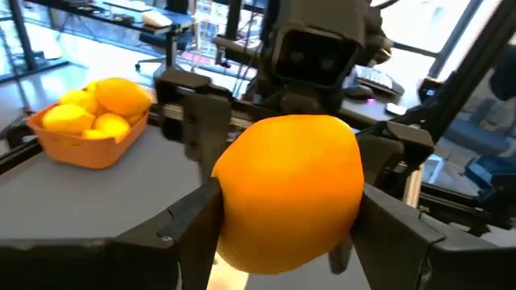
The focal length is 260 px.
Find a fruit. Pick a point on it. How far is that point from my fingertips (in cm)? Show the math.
Where the fingertips would meet: at (284, 193), depth ≈ 11.0 cm
Fruit: at (287, 170), depth ≈ 8.1 cm
Ahead = object depth - fingertip depth = 8.1 - 11.0 = -2.9 cm
Right of the fingertips ≈ -0.2 cm
Down from the fingertips ≈ -1.2 cm
Distance = √(ahead² + right² + down²) = √((-2.9)² + (-0.2)² + (-1.2)²) = 3.1 cm
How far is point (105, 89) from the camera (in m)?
0.505
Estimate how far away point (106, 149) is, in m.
0.459
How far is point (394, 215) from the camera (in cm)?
7.4
